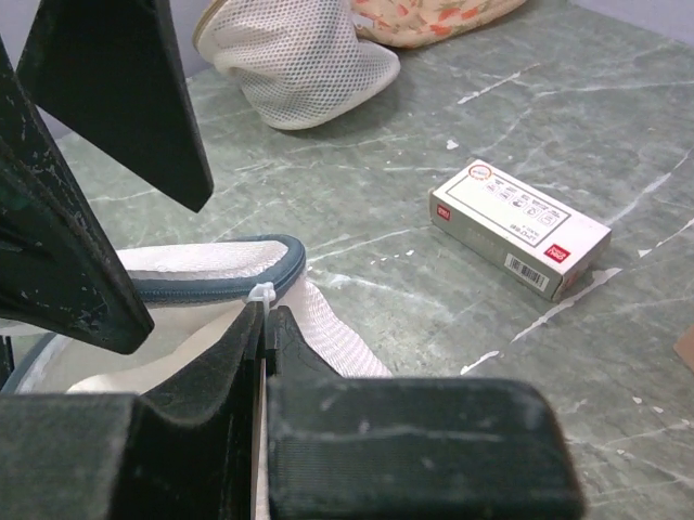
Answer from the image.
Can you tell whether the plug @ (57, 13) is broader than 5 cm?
Not in the image
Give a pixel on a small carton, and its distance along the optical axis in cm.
(517, 226), 33.1 cm
